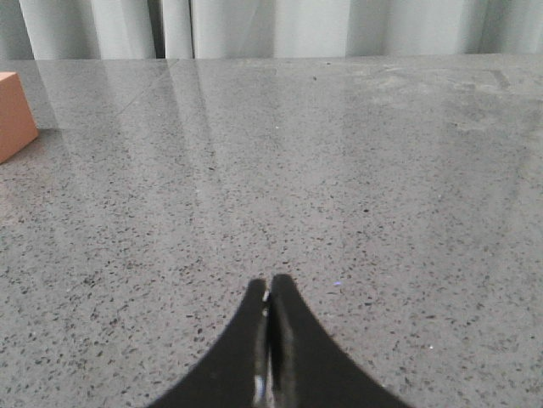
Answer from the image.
1. What's nearer the camera in this picture, the spot at (260,305) or the spot at (165,280)?
The spot at (260,305) is in front.
2. Which one is closer up, the spot at (92,44) or the spot at (449,287)?
It's the spot at (449,287).
3. For this image, determine the depth of the spot at (268,353). (Unit: cm)
Estimated at 8.7 centimeters.
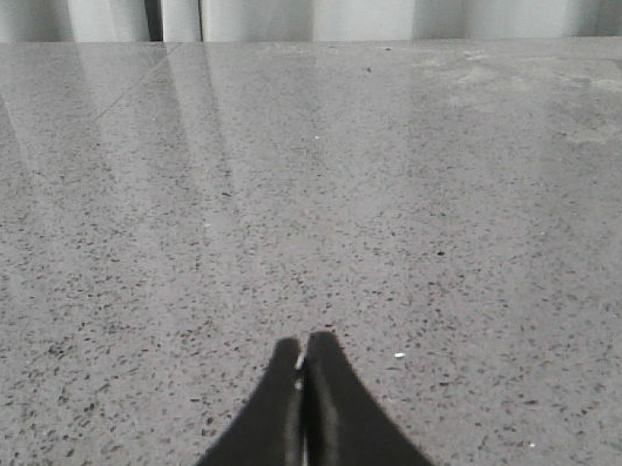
4. What's nearer the camera in this picture, the spot at (40,209) or the spot at (528,98)?
The spot at (40,209) is in front.
5. Which one is closer up, the spot at (297,55) or the spot at (522,292)?
It's the spot at (522,292).
6. For this image, determine the depth of the spot at (507,261). (Unit: cm)
Estimated at 26.7 centimeters.
